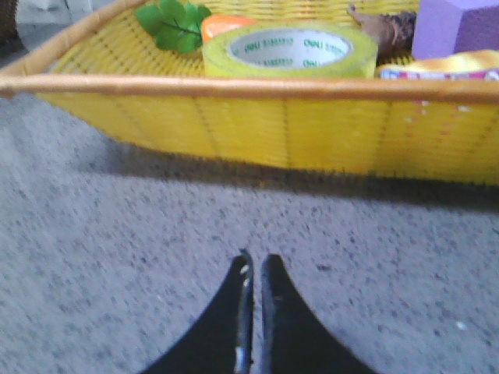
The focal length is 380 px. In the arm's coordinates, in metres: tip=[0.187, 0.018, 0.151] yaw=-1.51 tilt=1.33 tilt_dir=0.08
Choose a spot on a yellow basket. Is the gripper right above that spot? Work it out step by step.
Yellow basket: at (146, 95)
Where the gripper would land: (264, 362)
Error right in the image ≈ -0.050 m
Error up in the image ≈ 0.101 m
Image right, in the arm's axes = (cos(yaw), sin(yaw)) = (cos(-1.51), sin(-1.51)) = (0.061, -0.998)
Image up, in the arm's axes = (-sin(yaw), cos(yaw)) = (0.998, 0.061)
Move = error right * image right + error up * image up = -0.050 * (0.061, -0.998) + 0.101 * (0.998, 0.061) = (0.098, 0.056) m
Target = tip + move = (0.187, 0.018) + (0.098, 0.056) = (0.285, 0.074) m
Length of the move = sqrt(0.098^2 + 0.056^2) = 0.113 m
Lined up (within 0.02 m)? 0.113 >= 0.02, so no
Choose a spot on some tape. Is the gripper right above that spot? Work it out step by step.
Tape: at (283, 50)
Where the gripper would land: (264, 362)
Error right in the image ≈ 0.026 m
Error up in the image ≈ 0.219 m
Image right, in the arm's axes = (cos(yaw), sin(yaw)) = (cos(-1.51), sin(-1.51)) = (0.061, -0.998)
Image up, in the arm's axes = (-sin(yaw), cos(yaw)) = (0.998, 0.061)
Move = error right * image right + error up * image up = 0.026 * (0.061, -0.998) + 0.219 * (0.998, 0.061) = (0.220, -0.013) m
Target = tip + move = (0.187, 0.018) + (0.220, -0.013) = (0.407, 0.005) m
Length of the move = sqrt(0.220^2 + (-0.013)^2) = 0.220 m
Lined up (within 0.02 m)? 0.220 >= 0.02, so no
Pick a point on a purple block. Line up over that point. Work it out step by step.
Purple block: at (451, 26)
Where the gripper would land: (264, 362)
Error right in the image ≈ 0.150 m
Error up in the image ≈ 0.215 m
Image right, in the arm's axes = (cos(yaw), sin(yaw)) = (cos(-1.51), sin(-1.51)) = (0.061, -0.998)
Image up, in the arm's axes = (-sin(yaw), cos(yaw)) = (0.998, 0.061)
Move = error right * image right + error up * image up = 0.150 * (0.061, -0.998) + 0.215 * (0.998, 0.061) = (0.224, -0.137) m
Target = tip + move = (0.187, 0.018) + (0.224, -0.137) = (0.411, -0.119) m
Length of the move = sqrt(0.224^2 + (-0.137)^2) = 0.263 m
Lined up already (within 0.02 m)? 0.263 >= 0.02, so no
